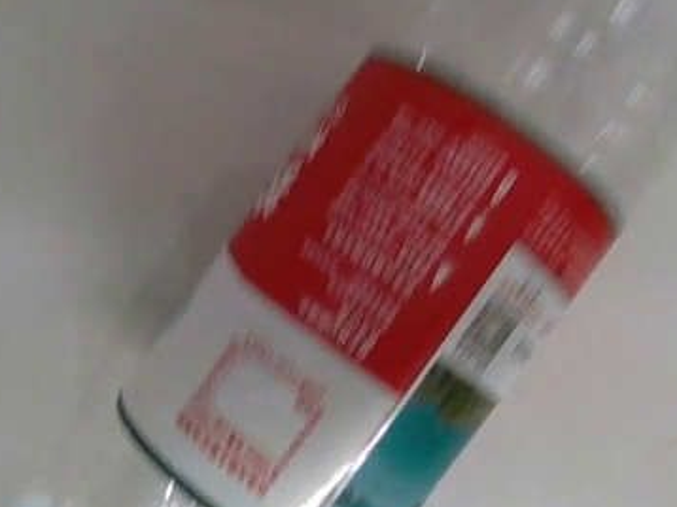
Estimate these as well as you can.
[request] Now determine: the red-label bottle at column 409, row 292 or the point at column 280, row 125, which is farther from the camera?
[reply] It's the point at column 280, row 125.
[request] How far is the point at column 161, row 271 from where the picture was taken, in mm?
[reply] 185 millimetres, roughly.
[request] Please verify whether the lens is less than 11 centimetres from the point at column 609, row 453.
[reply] No
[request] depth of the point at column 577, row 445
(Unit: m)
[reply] Around 0.201 metres.
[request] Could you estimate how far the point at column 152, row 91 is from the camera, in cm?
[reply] I'd estimate 18.3 centimetres.
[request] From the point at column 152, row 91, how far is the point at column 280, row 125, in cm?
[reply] Approximately 3.3 centimetres.
